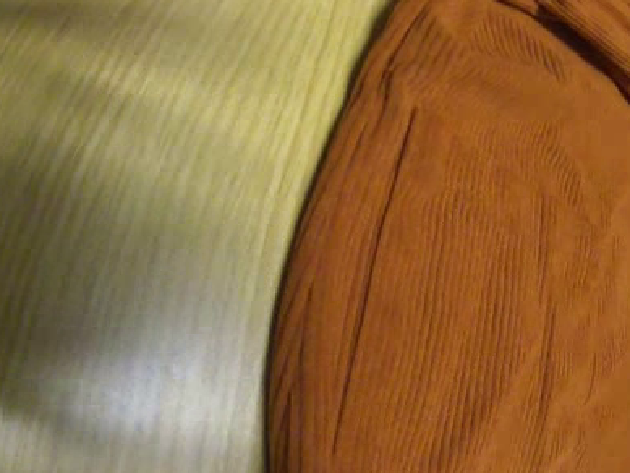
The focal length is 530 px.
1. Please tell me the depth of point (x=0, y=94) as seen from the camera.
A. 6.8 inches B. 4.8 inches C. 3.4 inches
B
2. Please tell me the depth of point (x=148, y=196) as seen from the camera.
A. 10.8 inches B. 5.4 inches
B
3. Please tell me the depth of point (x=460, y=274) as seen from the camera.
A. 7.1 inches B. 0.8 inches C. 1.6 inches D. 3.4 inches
A
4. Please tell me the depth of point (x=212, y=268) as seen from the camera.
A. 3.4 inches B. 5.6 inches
B
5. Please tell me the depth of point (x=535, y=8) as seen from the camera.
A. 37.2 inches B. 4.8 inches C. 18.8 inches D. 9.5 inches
D
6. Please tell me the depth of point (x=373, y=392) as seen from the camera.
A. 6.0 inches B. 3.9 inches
A
